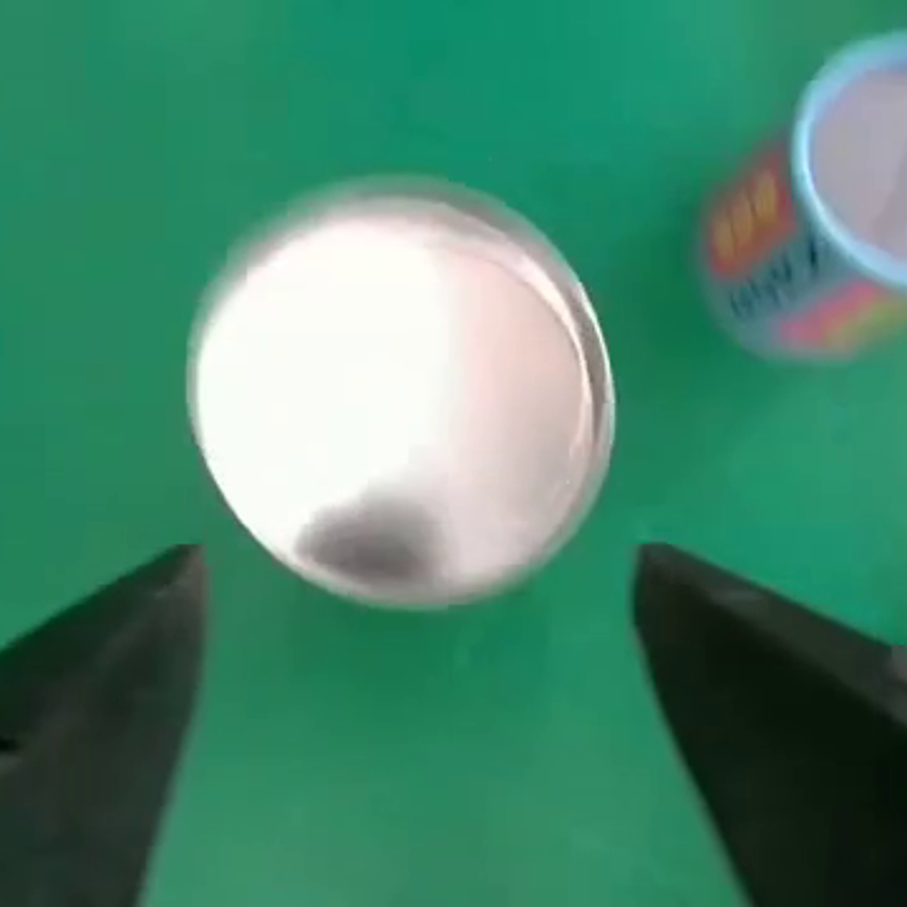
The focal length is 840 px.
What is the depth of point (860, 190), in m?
0.19
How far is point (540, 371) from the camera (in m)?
0.14
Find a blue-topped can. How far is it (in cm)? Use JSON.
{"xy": [895, 172], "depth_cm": 19.5}
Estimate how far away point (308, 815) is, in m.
0.22
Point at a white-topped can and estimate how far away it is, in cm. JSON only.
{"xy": [401, 391], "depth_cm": 14.2}
